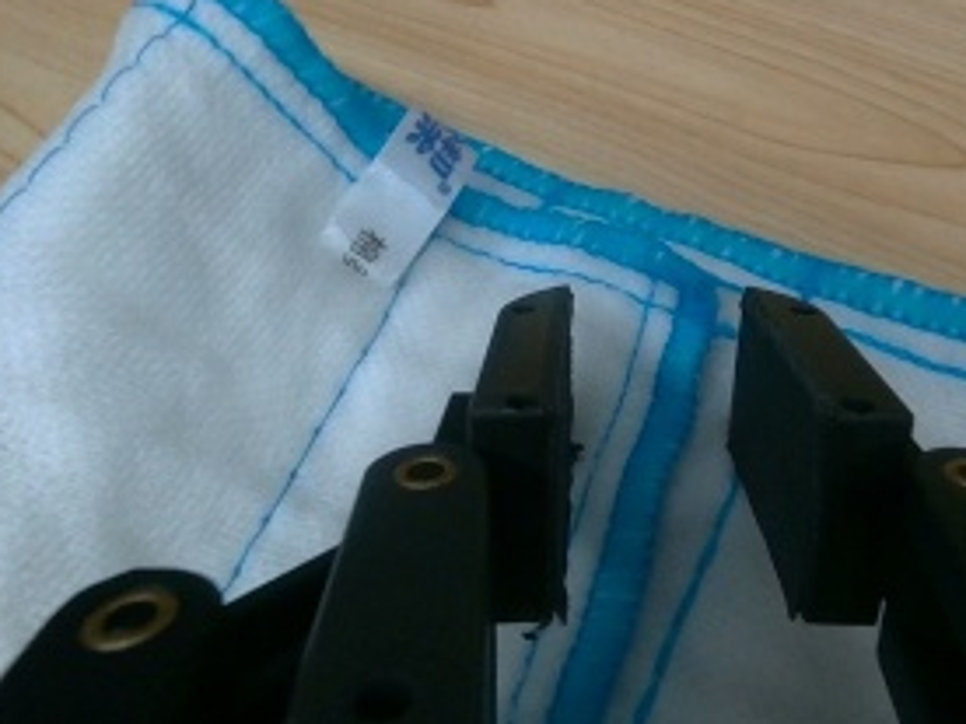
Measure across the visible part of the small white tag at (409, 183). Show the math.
True size ≈ 2.5 cm
Edge pixels: (349, 268), (447, 131)
Size in the image = √((447 − 349)² + (268 − 131)²) = 168 px
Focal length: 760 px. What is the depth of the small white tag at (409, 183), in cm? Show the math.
Depth = focal length × true size / size in the image = 760 × 2.5 / 168 = 11.3 cm
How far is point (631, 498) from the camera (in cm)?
10.5
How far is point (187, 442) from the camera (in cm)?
9.8
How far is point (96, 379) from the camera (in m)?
0.097
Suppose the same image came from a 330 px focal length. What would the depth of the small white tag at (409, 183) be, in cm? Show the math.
Depth = focal length × true size / size in the image = 330 × 2.5 / 168 = 4.9 cm
